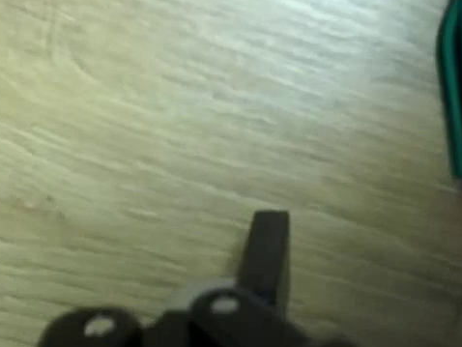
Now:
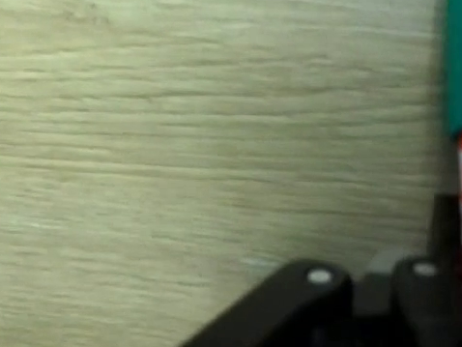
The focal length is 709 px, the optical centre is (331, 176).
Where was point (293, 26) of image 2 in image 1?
hidden
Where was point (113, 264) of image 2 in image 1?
out of view
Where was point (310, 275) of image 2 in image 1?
on the gripper
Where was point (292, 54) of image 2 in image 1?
hidden
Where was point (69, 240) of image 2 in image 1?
out of view
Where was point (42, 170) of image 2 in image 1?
out of view
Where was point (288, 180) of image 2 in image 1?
out of view
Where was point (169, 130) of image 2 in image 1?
out of view
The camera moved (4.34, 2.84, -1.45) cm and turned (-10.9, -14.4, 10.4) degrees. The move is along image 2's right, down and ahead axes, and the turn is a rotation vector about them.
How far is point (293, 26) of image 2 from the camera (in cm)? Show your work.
Same point in image 1: hidden, so can't triangulate
Depth ≈ 20.0 cm
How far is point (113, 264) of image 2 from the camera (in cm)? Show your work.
Same point in image 1: out of view, so can't triangulate
Depth ≈ 23.3 cm
